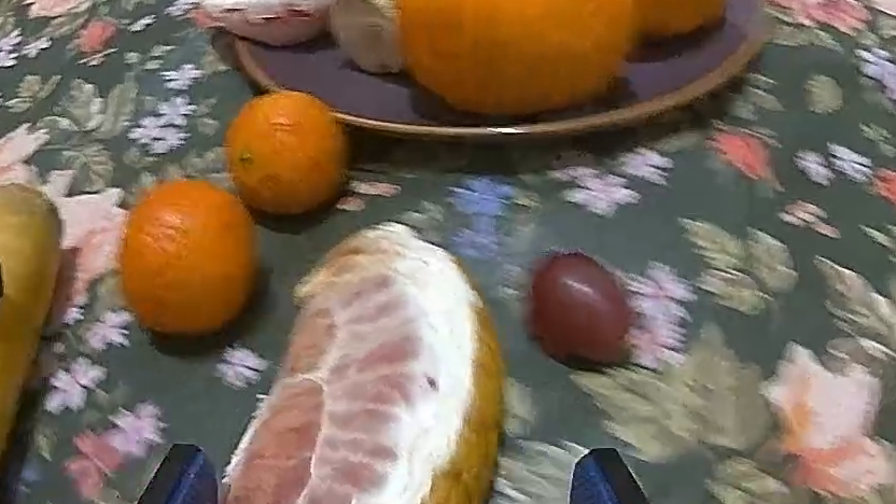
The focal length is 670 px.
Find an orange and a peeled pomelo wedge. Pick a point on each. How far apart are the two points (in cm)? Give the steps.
Orange: at (282, 140), depth ~ 16.5 cm
Peeled pomelo wedge: at (354, 486), depth ~ 10.4 cm
Offset across the image ~ 7.4 cm
Depth offset = 16.5 - 10.4 = 6.1 cm
Straight-line distance = sqrt(offset across the image**2 + depth offset**2) = sqrt(7.4**2 + 6.1**2) = 9.6 cm
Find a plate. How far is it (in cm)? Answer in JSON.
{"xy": [671, 72], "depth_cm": 17.9}
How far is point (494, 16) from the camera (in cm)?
14.9
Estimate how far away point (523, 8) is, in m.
0.146
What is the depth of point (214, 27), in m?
0.237
